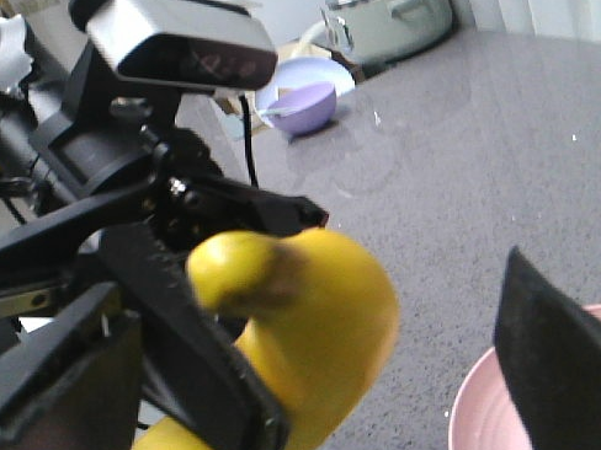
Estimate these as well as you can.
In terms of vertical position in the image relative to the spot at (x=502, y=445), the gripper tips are further up.
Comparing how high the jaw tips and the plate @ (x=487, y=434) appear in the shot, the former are higher.
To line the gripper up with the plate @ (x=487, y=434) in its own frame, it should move 0.111 m to the right and 0.226 m down.
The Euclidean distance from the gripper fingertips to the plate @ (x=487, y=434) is 0.321 m.
